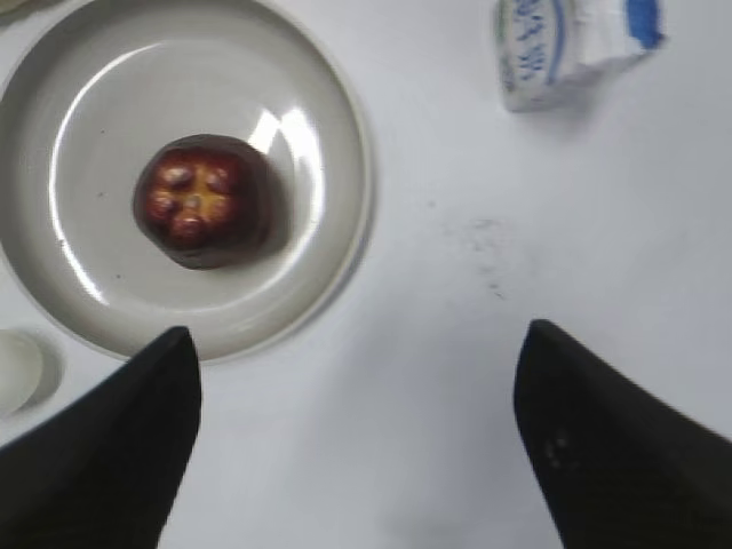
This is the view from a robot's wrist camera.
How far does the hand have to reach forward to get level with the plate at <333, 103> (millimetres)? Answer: About 191 mm, forward only.
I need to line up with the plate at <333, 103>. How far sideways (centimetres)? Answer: About 1.1 cm to the left.
